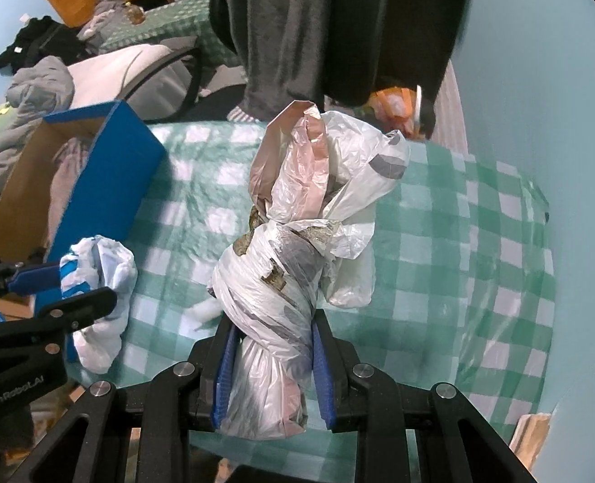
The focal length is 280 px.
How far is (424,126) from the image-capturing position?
0.970 metres

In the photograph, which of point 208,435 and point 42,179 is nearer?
point 208,435

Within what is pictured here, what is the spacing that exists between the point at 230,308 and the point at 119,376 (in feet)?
0.913

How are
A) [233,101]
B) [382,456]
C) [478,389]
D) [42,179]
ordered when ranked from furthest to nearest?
[233,101] → [42,179] → [478,389] → [382,456]

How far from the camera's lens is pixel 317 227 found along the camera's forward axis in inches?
4.01

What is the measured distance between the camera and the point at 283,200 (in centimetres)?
10.9

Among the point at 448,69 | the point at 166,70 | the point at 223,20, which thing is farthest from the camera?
the point at 166,70

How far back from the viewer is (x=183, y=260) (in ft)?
0.968

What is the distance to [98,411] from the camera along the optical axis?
4.9 cm

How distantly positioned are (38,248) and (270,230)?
424 millimetres

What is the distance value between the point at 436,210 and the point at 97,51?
2350 millimetres

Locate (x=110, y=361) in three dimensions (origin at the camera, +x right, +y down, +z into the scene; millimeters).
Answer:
(-127, 82, 148)

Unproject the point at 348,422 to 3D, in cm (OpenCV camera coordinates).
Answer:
(1.5, 4.8, 6.3)

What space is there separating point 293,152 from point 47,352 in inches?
5.32

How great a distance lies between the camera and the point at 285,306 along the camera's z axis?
96mm

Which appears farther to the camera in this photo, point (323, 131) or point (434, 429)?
point (323, 131)

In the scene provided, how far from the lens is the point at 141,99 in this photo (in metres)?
0.931

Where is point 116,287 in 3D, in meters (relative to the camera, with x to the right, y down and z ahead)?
(-0.111, 0.028, 0.145)

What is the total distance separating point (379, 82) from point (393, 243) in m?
0.998

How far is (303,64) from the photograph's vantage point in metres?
0.497

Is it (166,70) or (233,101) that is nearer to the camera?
(233,101)

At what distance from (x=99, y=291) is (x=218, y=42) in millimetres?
1631

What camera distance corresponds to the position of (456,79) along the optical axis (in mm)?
711
